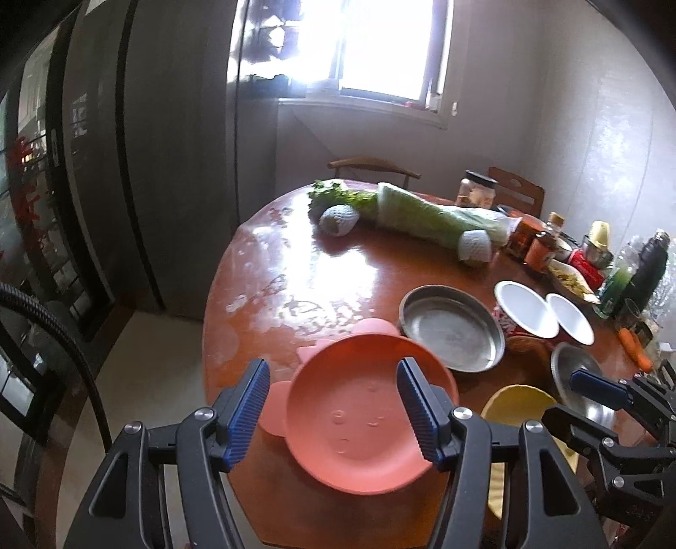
Where in the image can you see the pink plate?
[363, 418]
Roughly how much farther back than the spot at pixel [509, 364] is the spot at pixel [135, 188]? Round it.
46 centimetres
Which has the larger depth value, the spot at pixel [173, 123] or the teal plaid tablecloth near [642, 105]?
Teal plaid tablecloth not visible
